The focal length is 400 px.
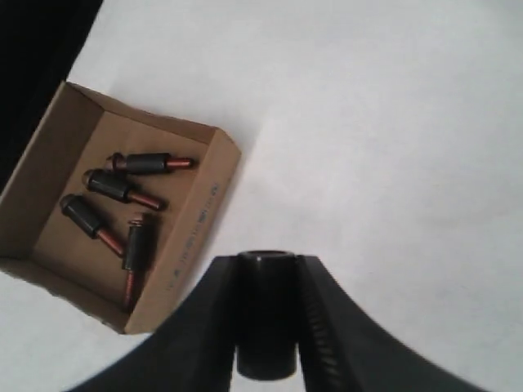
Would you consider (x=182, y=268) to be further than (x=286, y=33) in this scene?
No

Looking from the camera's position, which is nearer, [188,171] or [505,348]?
[505,348]

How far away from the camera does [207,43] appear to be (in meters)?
0.340

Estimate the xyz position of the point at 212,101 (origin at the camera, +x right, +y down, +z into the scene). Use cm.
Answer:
(-4.0, -6.2, 32.7)

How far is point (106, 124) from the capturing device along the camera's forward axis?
13.59 inches

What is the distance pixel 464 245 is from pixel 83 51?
34.9 centimetres

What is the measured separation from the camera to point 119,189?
309 millimetres

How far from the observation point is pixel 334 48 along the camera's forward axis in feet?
1.019

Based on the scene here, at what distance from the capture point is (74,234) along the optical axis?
329 mm

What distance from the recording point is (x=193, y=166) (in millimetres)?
316

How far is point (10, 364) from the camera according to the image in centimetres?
31.6

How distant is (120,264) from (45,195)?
89 millimetres

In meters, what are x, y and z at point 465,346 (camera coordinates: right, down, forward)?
(0.125, 0.103, 0.249)

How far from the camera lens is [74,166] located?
34.6 centimetres

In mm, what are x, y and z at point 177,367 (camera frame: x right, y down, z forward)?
(-14, 30, 65)

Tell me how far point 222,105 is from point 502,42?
0.673ft

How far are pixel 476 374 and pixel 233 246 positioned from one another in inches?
6.80

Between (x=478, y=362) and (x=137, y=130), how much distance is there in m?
0.293

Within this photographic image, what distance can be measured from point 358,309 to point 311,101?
0.778 ft

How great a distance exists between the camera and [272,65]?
1.052 feet
